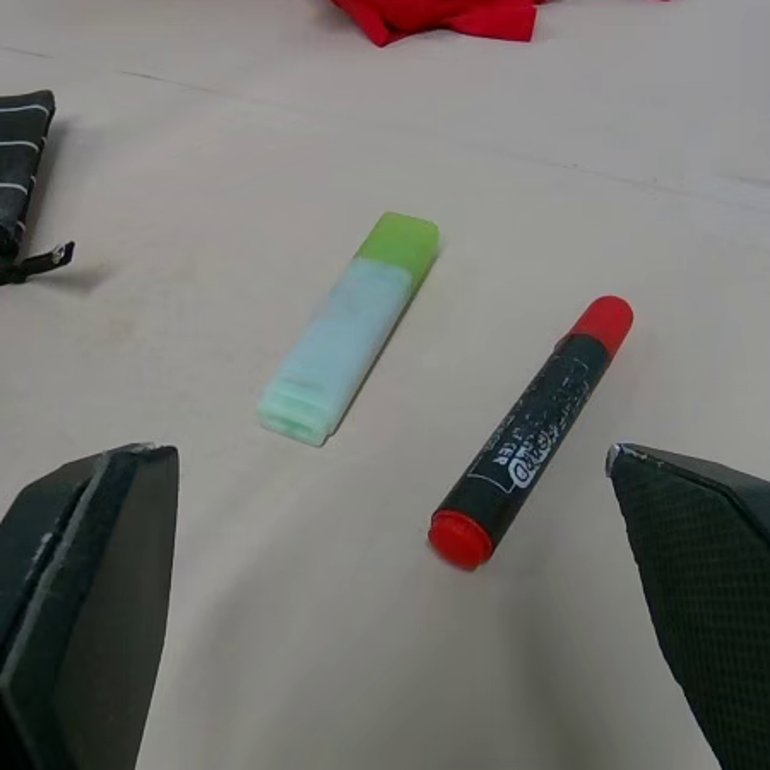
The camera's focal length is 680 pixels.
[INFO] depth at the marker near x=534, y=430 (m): 0.189
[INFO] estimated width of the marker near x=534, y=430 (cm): 1.7
